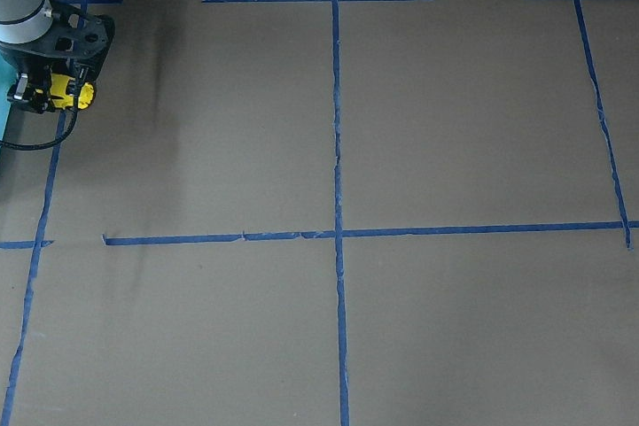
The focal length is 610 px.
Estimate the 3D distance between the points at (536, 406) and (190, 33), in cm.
73.1
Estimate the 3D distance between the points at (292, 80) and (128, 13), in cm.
28.9
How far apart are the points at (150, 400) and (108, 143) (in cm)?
36.3
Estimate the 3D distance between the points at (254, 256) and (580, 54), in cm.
59.0
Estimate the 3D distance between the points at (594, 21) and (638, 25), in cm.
7.4
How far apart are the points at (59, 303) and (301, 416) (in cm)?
34.1
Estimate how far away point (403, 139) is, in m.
0.894
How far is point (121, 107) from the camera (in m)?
0.894
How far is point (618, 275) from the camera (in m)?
0.826
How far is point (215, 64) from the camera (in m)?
0.932
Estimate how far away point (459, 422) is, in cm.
74.6
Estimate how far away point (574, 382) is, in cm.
76.6
